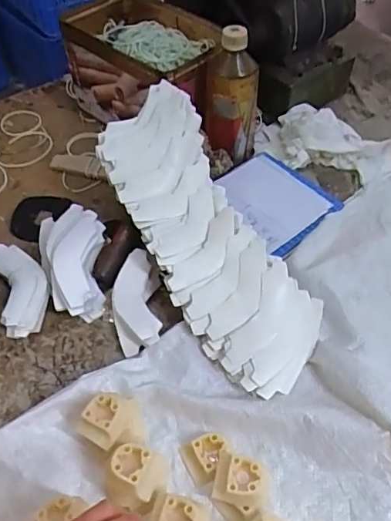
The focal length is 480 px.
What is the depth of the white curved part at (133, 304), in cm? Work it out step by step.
Opposite edges: (133, 251), (139, 352)
Actual size ≈ 11.2 cm
Apparent size = √((139 - 133)² + (352 - 251)²) = 101 px
Depth = focal length · actual size / apparent size = 480 · 11.2 / 101 = 53.2 cm
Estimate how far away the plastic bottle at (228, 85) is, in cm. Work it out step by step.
Opposite edges: (243, 26), (235, 163)
Actual size ≈ 18.6 cm
Apparent size = √((243 - 235)² + (163 - 26)²) = 137 px
Depth = focal length · actual size / apparent size = 480 · 18.6 / 137 = 65.2 cm
